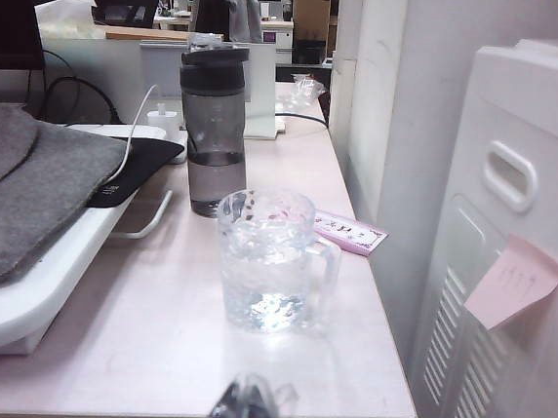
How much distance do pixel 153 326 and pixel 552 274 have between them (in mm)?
304

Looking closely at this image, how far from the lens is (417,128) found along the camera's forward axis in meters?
0.512

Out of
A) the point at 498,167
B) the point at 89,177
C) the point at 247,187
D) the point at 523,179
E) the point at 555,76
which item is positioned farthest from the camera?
the point at 247,187

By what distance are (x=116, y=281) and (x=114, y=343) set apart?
85 mm

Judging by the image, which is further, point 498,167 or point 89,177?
point 89,177

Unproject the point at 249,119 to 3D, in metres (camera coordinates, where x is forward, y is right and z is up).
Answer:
(0.816, -0.055, 0.165)

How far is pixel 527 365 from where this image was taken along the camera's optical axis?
13.54 inches

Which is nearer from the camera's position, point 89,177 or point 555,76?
point 555,76

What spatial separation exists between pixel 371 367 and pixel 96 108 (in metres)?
0.636

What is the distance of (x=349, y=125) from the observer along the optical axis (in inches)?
32.92

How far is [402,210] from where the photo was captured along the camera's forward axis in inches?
21.92

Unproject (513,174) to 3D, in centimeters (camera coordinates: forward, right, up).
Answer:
(36.8, 19.5, 2.8)

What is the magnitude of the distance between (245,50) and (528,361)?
1.269ft

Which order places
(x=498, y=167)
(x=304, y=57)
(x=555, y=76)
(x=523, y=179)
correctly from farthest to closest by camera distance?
(x=304, y=57)
(x=498, y=167)
(x=523, y=179)
(x=555, y=76)

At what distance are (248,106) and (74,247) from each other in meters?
0.507

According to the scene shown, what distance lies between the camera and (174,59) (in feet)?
2.431

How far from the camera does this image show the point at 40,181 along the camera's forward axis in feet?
1.435

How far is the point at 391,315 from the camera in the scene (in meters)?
0.621

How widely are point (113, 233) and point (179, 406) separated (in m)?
0.216

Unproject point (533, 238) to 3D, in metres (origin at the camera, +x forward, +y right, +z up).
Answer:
(0.340, 0.195, -0.023)

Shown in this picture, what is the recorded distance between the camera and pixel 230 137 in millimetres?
506

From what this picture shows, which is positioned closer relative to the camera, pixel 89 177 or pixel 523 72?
pixel 523 72

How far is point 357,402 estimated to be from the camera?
0.972 ft
